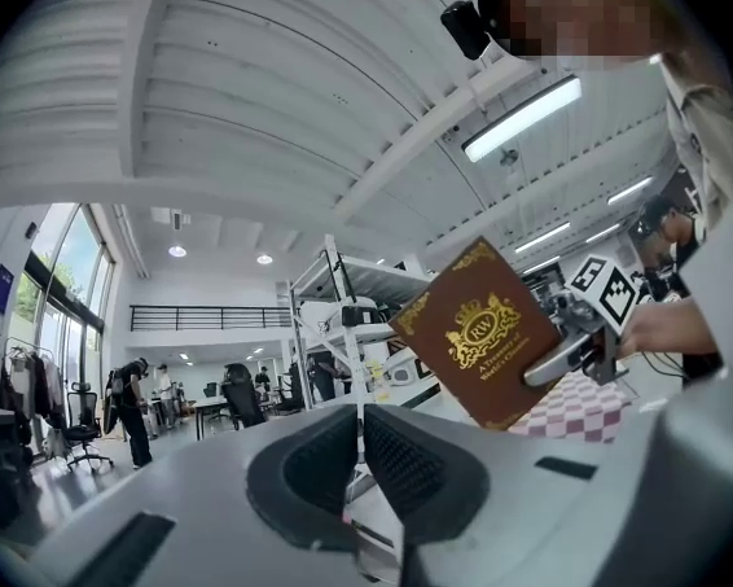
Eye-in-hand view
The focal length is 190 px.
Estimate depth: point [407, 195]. 217.2 centimetres
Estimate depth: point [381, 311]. 150.1 centimetres
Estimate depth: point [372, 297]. 188.8 centimetres
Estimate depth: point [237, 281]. 635.8 centimetres
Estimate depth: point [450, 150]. 162.7 centimetres
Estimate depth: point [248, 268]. 670.7 centimetres
